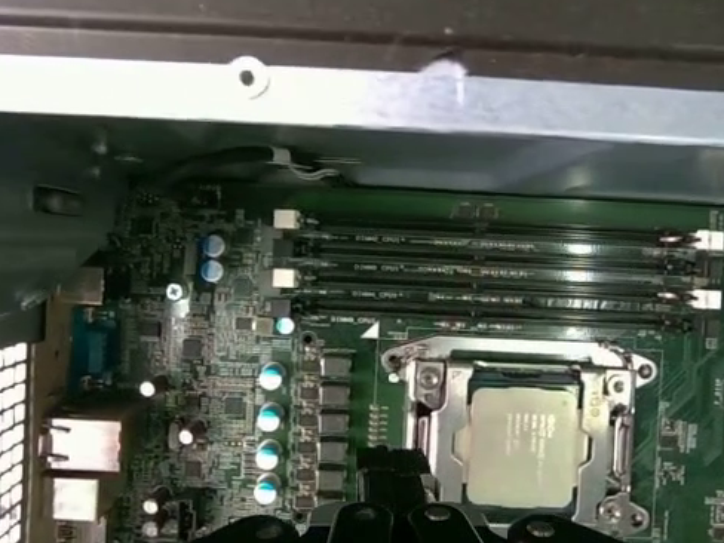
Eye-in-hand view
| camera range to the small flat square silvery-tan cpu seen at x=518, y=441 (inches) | 8.4 |
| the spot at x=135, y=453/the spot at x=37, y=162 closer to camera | spot at x=37, y=162 |
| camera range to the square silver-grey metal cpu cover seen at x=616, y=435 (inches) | 8.5 |
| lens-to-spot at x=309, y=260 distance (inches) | 8.3 |
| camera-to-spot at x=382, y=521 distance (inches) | 4.4 |
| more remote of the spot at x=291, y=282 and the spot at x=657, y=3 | spot at x=291, y=282 |
